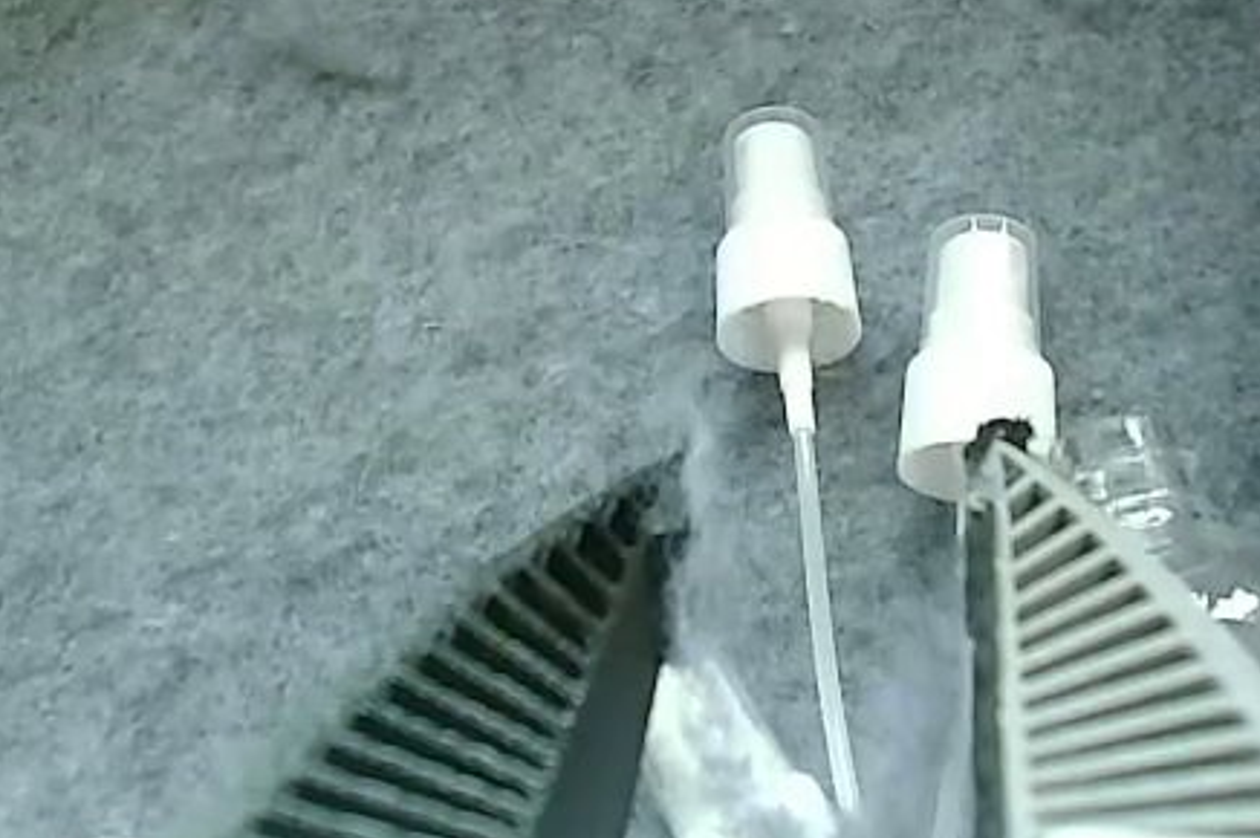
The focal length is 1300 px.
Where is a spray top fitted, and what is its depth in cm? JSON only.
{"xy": [975, 374], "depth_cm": 18.6}
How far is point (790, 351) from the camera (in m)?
0.202
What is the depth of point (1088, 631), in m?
0.104
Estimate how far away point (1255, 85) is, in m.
0.222
